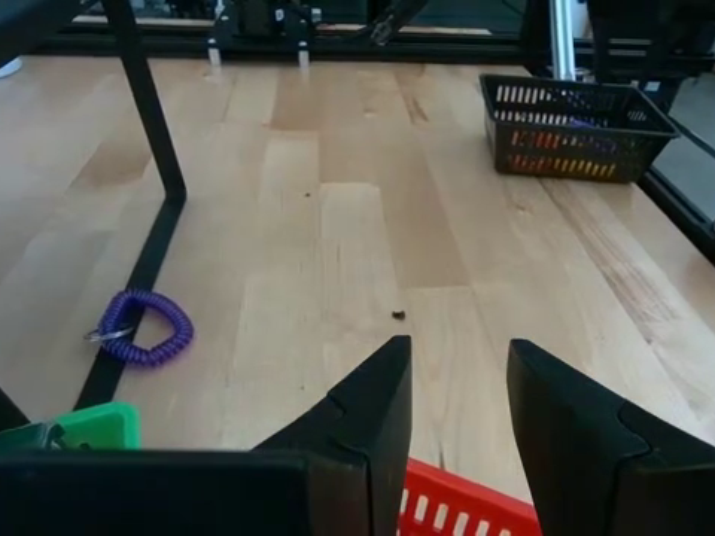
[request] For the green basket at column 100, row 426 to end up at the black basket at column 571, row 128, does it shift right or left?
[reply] right
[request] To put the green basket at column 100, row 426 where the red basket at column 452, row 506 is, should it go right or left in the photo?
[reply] right
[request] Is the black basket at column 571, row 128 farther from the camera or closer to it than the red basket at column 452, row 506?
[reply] farther
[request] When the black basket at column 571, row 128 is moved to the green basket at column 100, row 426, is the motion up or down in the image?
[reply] down
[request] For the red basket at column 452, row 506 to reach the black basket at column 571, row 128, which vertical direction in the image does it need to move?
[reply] up
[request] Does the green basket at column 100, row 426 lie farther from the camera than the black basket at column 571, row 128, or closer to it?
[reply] closer
